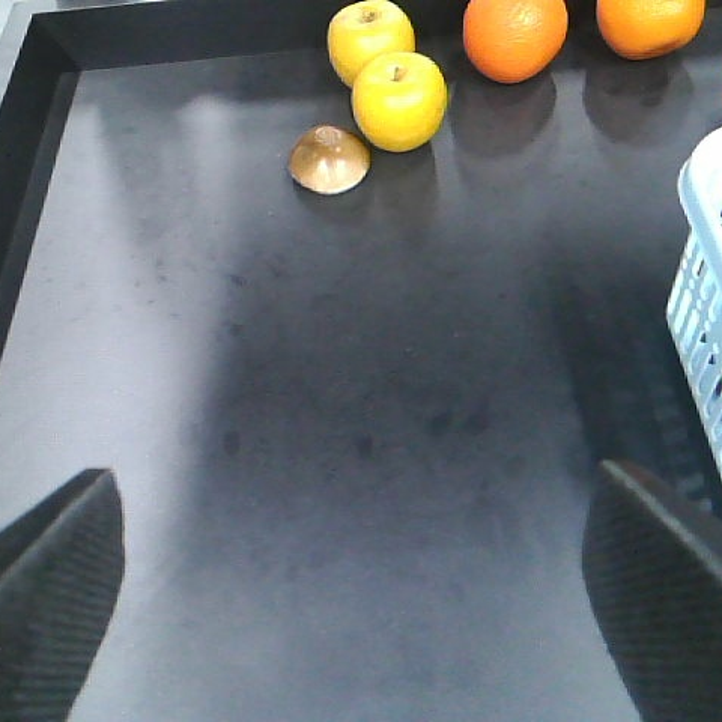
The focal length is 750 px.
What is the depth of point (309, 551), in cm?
45.6
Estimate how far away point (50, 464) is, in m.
0.506
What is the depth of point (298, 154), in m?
0.634
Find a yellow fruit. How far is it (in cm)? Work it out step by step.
Location: (399, 94)
Opposite edges: (400, 53), (400, 151)
Span in pixels = 151 - 53 = 98 px
Actual span ≈ 7.9 cm
Distance from the camera = focal length * actual span / span in pixels = 750 * 7.9 / 98 = 60.5 cm
